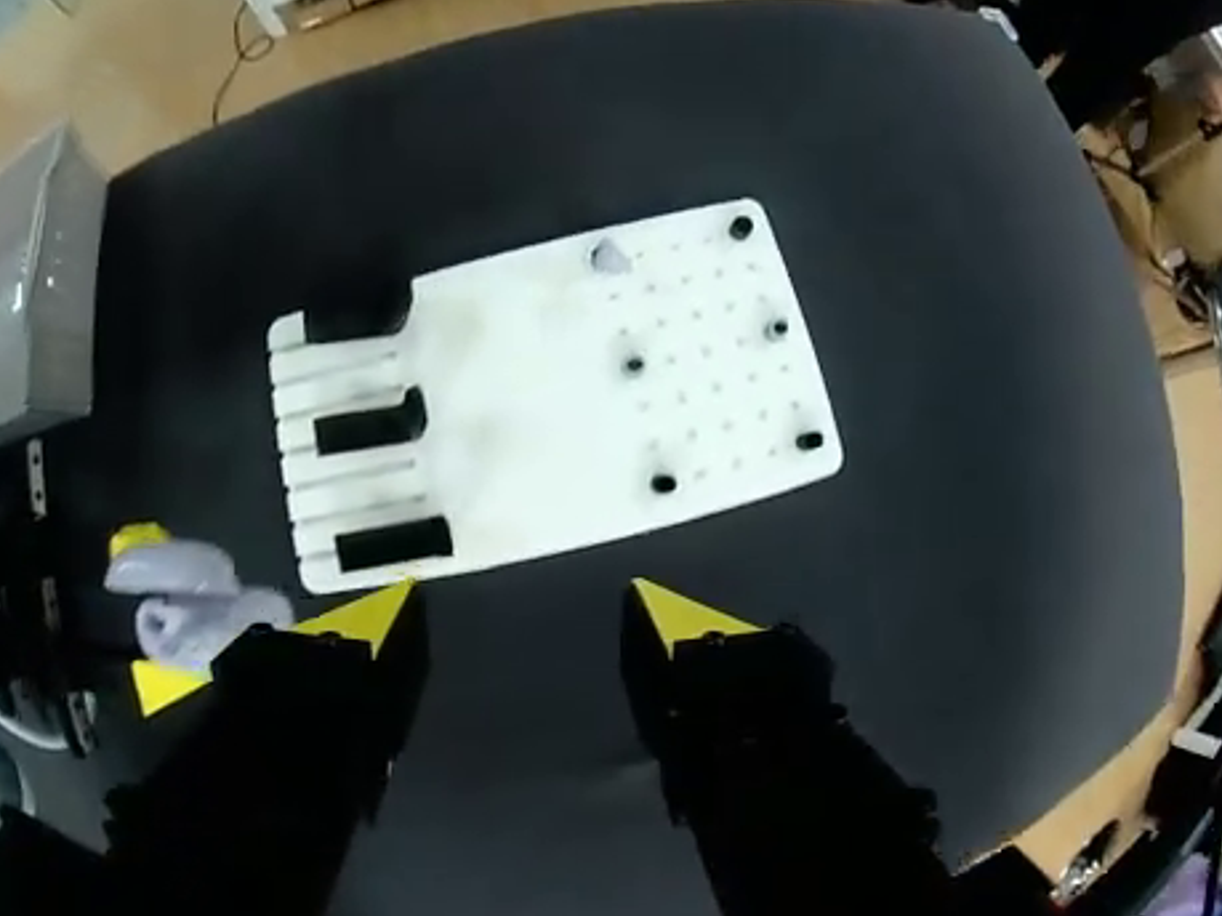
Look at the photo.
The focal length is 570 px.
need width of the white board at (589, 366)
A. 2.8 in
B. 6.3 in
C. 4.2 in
B.
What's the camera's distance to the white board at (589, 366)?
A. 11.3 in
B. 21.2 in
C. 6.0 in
A.
